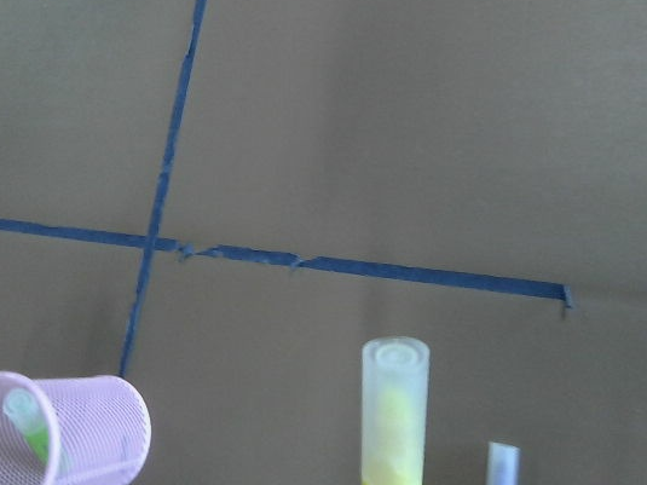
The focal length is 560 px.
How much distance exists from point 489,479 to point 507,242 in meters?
0.147

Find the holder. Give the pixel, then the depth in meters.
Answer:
(48, 445), 0.317 meters

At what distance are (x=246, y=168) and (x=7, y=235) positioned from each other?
0.226 meters

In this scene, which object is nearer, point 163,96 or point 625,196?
point 625,196

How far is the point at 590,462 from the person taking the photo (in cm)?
32.7

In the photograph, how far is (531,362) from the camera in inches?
13.68

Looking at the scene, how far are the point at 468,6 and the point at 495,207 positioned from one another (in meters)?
0.156

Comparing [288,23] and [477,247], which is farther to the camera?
[288,23]

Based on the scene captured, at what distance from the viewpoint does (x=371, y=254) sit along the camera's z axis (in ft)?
1.286

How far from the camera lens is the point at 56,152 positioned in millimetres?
495

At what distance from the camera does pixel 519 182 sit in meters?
0.372

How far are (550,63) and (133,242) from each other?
0.341 meters

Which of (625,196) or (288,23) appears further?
(288,23)

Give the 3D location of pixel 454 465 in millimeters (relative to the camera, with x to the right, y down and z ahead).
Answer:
(81, 138, 348)

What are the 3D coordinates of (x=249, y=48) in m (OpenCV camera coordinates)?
(-0.060, -0.159, 0.458)

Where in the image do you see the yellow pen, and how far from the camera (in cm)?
[393,426], 14.7 cm

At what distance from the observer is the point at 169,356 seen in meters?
0.422

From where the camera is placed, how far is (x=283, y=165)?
42.7cm

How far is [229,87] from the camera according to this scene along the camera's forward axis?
0.456 m
